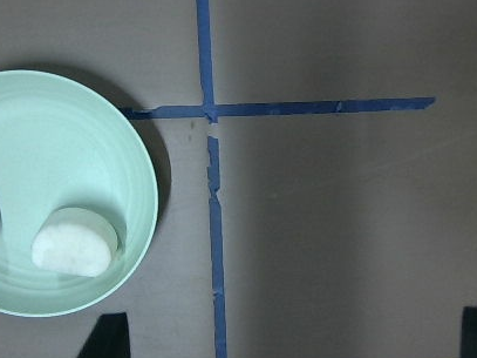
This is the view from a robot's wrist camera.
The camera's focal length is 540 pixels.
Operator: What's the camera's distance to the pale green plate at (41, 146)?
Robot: Approx. 44.4 cm.
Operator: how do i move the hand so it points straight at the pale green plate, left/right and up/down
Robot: Left by 18.4 cm, then up by 1.3 cm.
